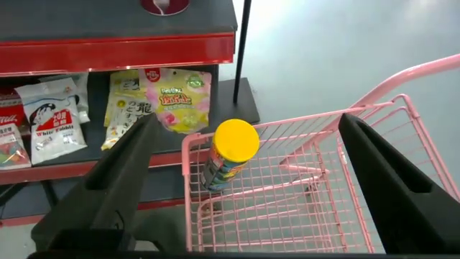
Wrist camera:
Q1. A laser rangefinder at the camera fires one pulse that strikes both the yellow lid and the cart. Does the reflection off the yellow lid come back earlier? Return JSON.
A1. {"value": "yes"}

Q2. If y coordinates were measured upward from the bottom edge of the photo, which of the yellow lid or the cart would have the larger y? Return JSON.
A2. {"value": "the yellow lid"}

